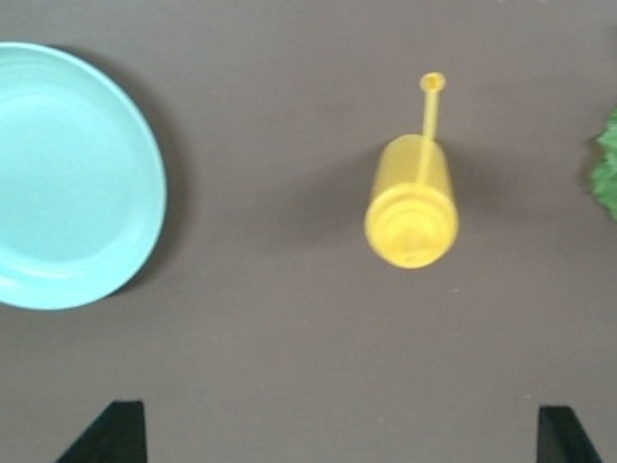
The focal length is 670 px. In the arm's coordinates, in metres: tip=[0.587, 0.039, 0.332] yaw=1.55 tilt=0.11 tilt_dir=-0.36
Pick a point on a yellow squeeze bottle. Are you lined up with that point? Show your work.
Yellow squeeze bottle: at (412, 210)
Spot straight below the gripper: (381, 212)
Offset right in the image ≈ 0.016 m
Offset up in the image ≈ 0.002 m
Image right, in the arm's axes = (cos(yaw), sin(yaw)) = (cos(1.55), sin(1.55)) = (0.021, 1.000)
Image up, in the arm's axes = (-sin(yaw), cos(yaw)) = (-1.000, 0.021)
Move = offset right × image right + offset up × image up = 0.016 × (0.021, 1.000) + 0.002 × (-1.000, 0.021) = (-0.002, 0.016) m
Goal = tip + move = (0.587, 0.039) + (-0.002, 0.016) = (0.585, 0.055) m
Length of the move = √((-0.002)² + 0.016²) = 0.016 m
Lined up (within 0.02 m)? 0.016 < 0.02, so yes
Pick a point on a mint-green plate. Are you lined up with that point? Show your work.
Mint-green plate: at (30, 174)
Spot straight below the gripper: (381, 212)
Offset right in the image ≈ -0.268 m
Offset up in the image ≈ -0.010 m, after correcting for the viewing angle (in raw pixels, the point is above the landing spot)
Image right, in the arm's axes = (cos(yaw), sin(yaw)) = (cos(1.55), sin(1.55)) = (0.021, 1.000)
Image up, in the arm's axes = (-sin(yaw), cos(yaw)) = (-1.000, 0.021)
Move = offset right × image right + offset up × image up = -0.268 × (0.021, 1.000) + (-0.010) × (-1.000, 0.021) = (0.004, -0.268) m
Goal = tip + move = (0.587, 0.039) + (0.004, -0.268) = (0.591, -0.229) m
Length of the move = √(0.004² + (-0.268)²) = 0.268 m
Lined up (within 0.02 m)? 0.268 ≥ 0.02, so no
